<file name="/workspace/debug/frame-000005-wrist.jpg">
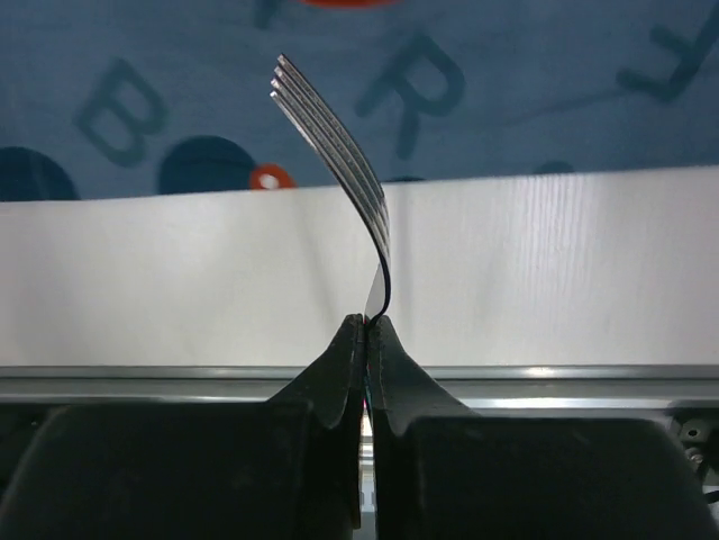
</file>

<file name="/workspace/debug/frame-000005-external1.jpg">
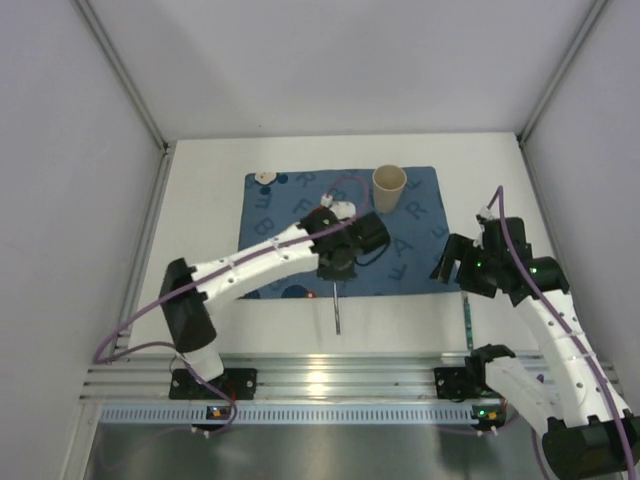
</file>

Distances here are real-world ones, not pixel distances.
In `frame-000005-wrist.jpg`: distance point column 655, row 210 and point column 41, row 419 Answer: 0.485 m
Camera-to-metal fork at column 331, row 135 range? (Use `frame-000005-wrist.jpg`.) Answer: 0.122 m
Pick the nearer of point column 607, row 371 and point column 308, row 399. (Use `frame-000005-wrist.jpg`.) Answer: point column 308, row 399
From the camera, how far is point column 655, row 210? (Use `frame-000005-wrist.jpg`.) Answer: 0.272 m
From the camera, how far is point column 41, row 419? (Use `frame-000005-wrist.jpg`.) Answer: 0.358 m
